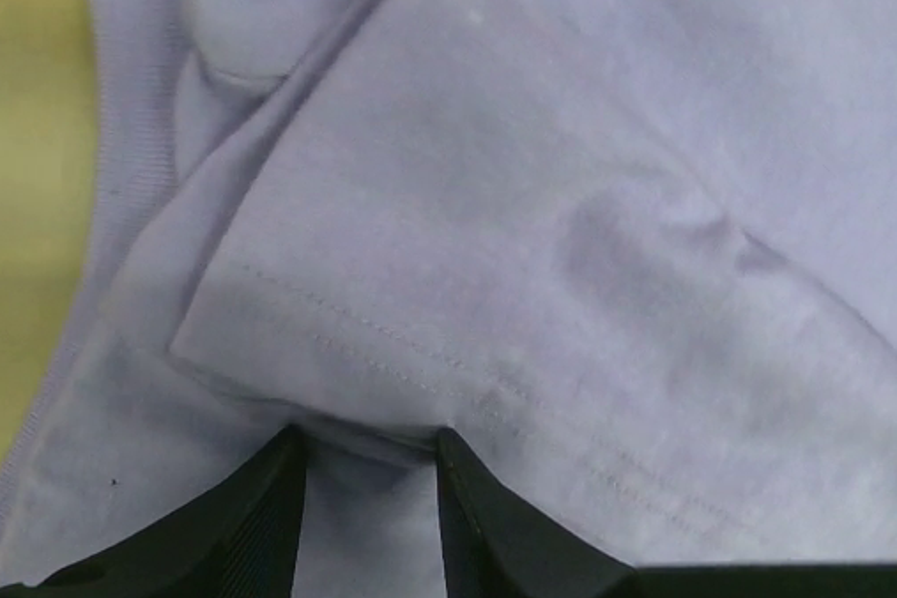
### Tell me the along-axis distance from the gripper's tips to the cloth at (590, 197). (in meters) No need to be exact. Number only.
0.04

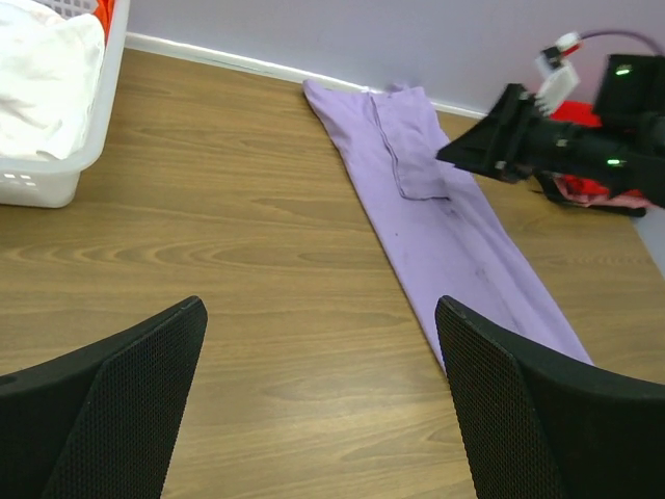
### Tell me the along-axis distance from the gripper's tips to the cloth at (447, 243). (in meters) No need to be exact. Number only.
0.29

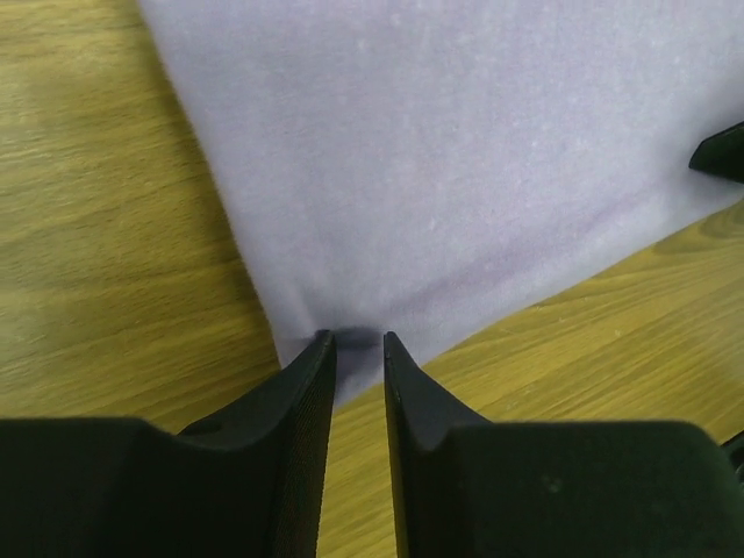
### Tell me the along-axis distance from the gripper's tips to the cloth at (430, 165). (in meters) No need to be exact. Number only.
0.03

